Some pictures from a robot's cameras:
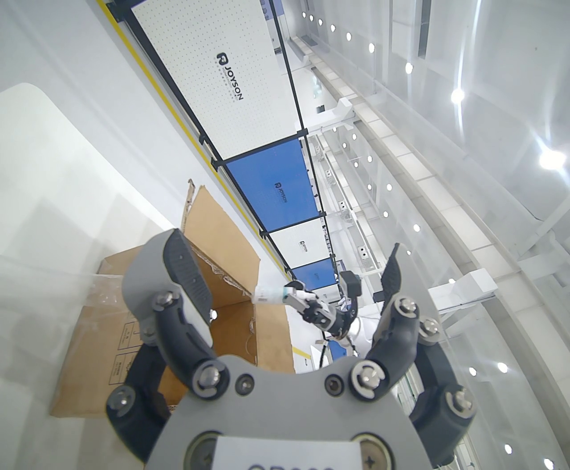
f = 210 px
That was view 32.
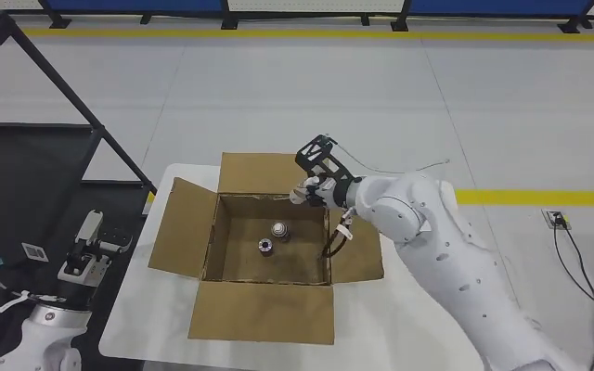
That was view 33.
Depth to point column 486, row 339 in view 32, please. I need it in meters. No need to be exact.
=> 4.1
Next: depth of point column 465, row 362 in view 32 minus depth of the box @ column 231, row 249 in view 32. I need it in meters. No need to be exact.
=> 4.3
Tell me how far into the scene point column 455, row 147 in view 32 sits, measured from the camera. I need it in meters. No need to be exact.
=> 4.2
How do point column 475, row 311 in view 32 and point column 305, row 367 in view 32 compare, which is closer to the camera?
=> point column 305, row 367 in view 32
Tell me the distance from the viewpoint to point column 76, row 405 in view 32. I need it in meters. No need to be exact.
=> 0.2
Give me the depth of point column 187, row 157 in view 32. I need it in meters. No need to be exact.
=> 1.9
